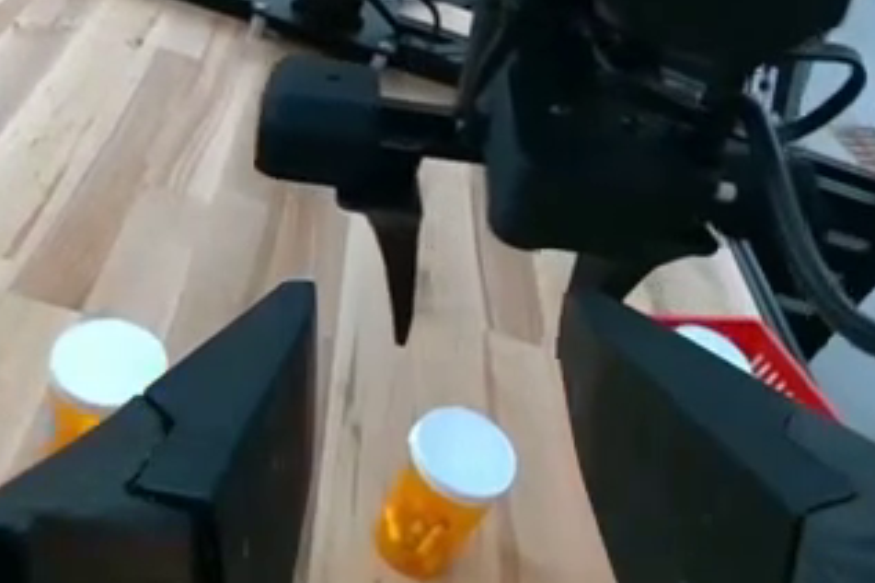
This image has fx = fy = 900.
1. Tell me the distance from the camera to the round white cap near <459, 446>. A rough figure will do. Say it as you would aloud.
thirty-seven centimetres
2. Measure the width of the round white cap near <459, 446> from the image. A rough figure will do. Say it as you would aloud.
five centimetres
